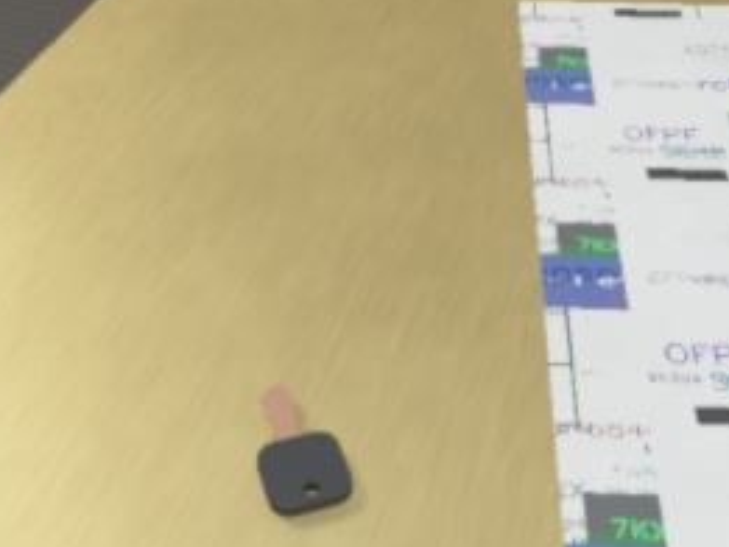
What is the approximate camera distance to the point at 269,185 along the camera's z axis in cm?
38.0

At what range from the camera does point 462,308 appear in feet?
1.105

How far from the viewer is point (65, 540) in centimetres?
27.9

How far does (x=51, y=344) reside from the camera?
0.327 m

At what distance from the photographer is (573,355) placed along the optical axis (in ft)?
1.058

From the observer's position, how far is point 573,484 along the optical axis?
11.43 inches

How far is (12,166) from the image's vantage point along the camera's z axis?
15.27 inches

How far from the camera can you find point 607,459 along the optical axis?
29.6 cm

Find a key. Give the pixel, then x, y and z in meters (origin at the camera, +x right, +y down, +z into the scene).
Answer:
[300, 461], at (-0.016, 0.047, 0.292)
